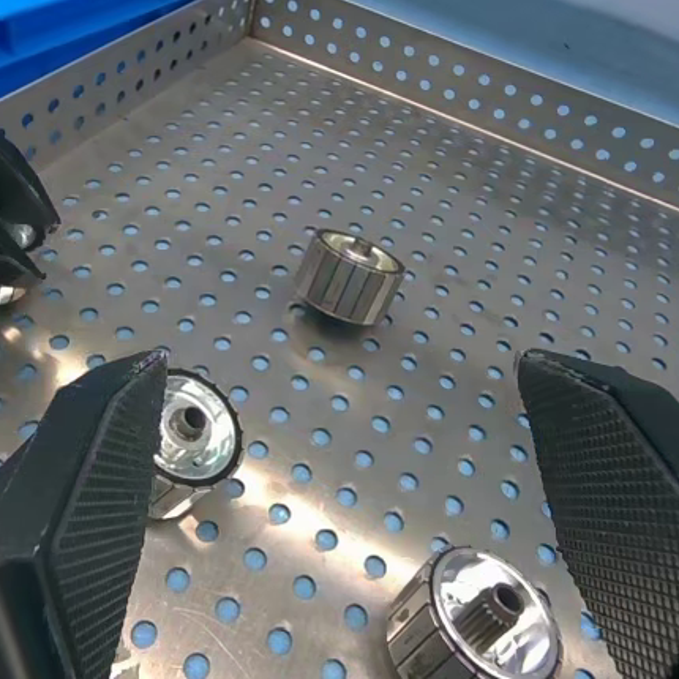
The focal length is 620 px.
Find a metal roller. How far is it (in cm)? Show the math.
Location: (349, 277)
Endpoints: (305, 256), (390, 299)
Size in the image = sqrt((390 - 305)^2 + (299 - 256)^2) = 95 px
Actual size ≈ 3.5 cm
Distance = focal length * actual size / size in the image = 620 * 3.5 / 95 = 22.8 cm
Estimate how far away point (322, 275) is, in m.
0.228
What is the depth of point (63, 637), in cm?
6.3
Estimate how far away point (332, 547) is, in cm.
18.4
